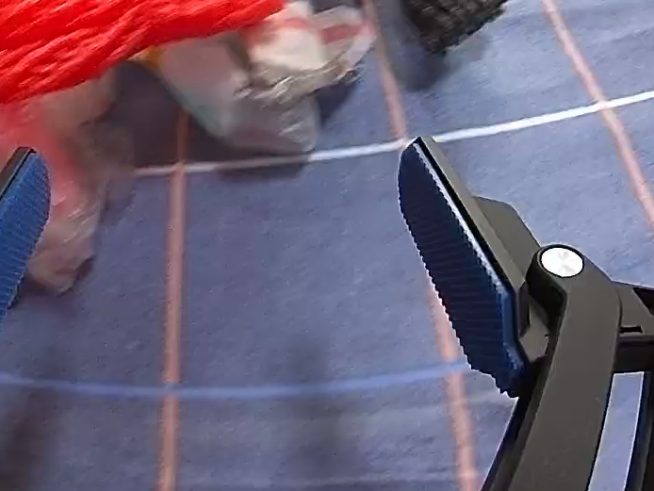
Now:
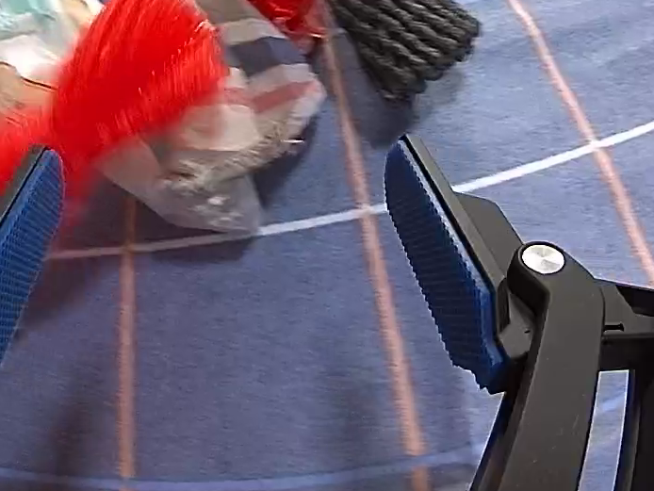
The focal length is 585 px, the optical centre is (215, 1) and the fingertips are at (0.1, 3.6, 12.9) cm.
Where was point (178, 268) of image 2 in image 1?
[229, 187]
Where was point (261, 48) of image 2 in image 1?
out of view
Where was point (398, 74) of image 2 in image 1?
[439, 23]
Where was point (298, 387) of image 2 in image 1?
[343, 297]
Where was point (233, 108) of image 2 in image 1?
[300, 34]
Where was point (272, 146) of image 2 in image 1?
[334, 71]
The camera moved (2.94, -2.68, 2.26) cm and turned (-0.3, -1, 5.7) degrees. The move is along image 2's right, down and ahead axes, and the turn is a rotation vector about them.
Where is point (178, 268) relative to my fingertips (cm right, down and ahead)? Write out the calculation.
Same point in image 1: (229, 187)
Lens distortion: too large to triangulate
Depth by eye ≈ 19.5 cm
Right of the camera ≈ -1.3 cm
Down from the camera ≈ 9.6 cm
Offset = (right, down, depth) - fingertips = (-1.3, 9.6, 19.5) - (0.1, 3.6, 12.9) = (-1.4, 6.0, 6.6) cm
Is that point where the fingertips would close? no
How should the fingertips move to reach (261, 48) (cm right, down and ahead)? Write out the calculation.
Same point in image 1: out of view, so can't triangulate
Depth by eye ≈ 21.6 cm
Right of the camera = (x - centre x) * depth / focal length = (261 - 215) * 21.6 / 585 = 1.7 cm
Down from the camera = (y - centre y) * depth / focal length = (48 - 1) * 21.6 / 585 = 1.7 cm
Offset = (right, down, depth) - fingertips = (1.7, 1.7, 21.6) - (0.1, 3.6, 12.9) = (1.6, -1.9, 8.7) cm
Is that point where the fingertips would close? no
